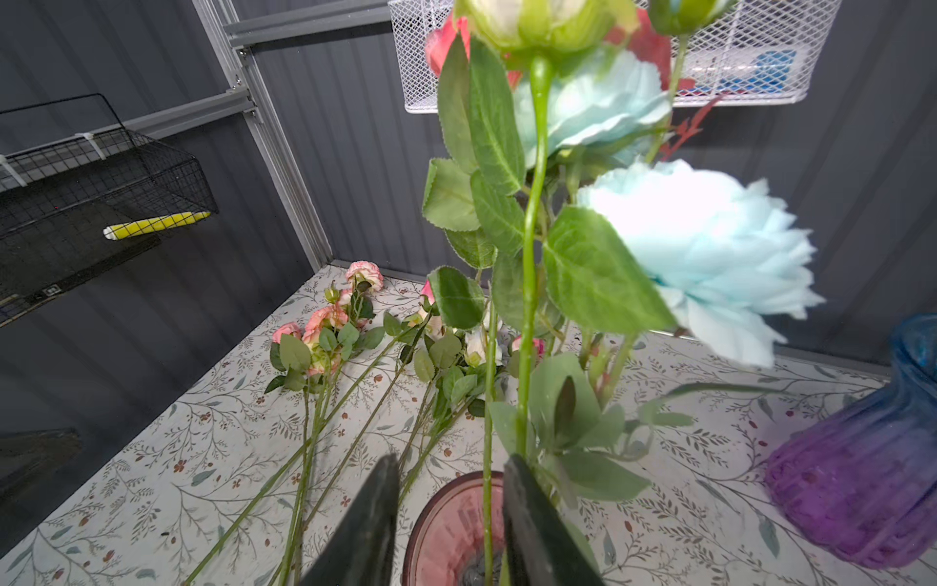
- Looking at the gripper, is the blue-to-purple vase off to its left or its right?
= right
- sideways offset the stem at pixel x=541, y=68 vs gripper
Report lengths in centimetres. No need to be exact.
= right by 3
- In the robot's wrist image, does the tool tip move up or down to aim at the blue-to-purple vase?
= down
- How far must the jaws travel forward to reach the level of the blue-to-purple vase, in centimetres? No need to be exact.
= 13
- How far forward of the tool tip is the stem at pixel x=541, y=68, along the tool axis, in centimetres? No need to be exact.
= 7
